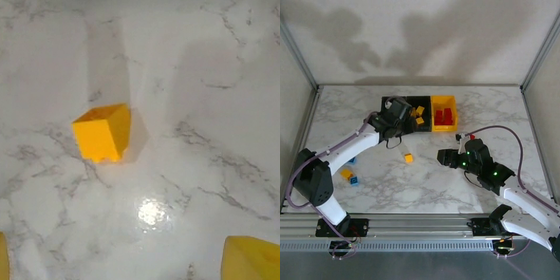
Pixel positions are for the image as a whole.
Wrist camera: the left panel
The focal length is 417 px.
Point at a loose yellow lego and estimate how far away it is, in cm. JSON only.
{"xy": [103, 132], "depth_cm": 29.0}
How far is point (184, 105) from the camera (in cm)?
29.3
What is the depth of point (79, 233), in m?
0.300
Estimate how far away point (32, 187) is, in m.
0.342
